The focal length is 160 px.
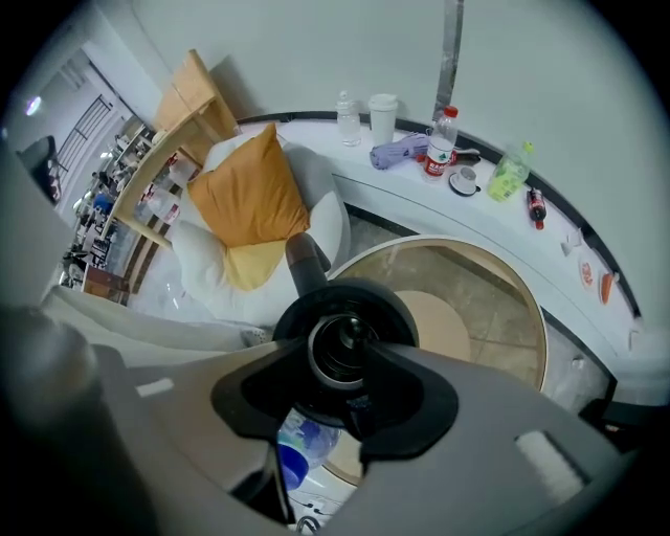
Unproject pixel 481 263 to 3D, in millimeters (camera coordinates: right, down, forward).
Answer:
(346, 2, 300)

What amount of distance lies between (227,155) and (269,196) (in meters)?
0.358

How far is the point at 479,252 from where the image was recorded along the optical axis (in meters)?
0.285

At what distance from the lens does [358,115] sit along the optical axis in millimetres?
436

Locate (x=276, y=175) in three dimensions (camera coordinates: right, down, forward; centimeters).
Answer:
(-18.5, -27.3, 44.3)

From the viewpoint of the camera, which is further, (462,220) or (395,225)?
(395,225)

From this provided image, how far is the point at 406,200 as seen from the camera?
54.3 cm

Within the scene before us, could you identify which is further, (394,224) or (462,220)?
(394,224)

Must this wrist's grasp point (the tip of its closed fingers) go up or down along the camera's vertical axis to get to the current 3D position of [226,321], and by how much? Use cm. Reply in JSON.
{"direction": "down", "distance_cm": 22.4}

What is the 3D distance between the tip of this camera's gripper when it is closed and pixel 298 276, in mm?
48

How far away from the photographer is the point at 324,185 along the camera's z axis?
530 millimetres

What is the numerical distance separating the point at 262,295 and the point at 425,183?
73.4 cm

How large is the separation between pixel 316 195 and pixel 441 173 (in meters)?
0.410

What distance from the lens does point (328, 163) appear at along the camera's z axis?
588mm

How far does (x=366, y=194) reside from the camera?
0.645 m

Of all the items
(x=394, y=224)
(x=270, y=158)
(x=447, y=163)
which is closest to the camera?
(x=447, y=163)

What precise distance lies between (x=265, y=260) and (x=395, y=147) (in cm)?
65.7

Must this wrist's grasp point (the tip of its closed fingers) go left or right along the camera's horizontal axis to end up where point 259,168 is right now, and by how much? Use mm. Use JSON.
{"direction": "left", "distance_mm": 226}

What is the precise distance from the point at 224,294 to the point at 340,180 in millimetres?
760

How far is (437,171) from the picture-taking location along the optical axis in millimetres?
371

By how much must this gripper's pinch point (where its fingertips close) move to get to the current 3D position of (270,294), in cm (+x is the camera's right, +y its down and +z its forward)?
(-26.1, 7.9, 50.9)

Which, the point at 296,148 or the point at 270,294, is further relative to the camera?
the point at 270,294

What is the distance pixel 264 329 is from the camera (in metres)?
0.583

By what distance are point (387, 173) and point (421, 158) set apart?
125 mm

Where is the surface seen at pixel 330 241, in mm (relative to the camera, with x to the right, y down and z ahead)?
(-19, -72, 530)

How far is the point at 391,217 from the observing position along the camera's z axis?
70.3 centimetres

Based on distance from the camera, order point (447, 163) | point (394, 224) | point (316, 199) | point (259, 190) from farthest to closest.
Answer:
point (394, 224), point (316, 199), point (259, 190), point (447, 163)
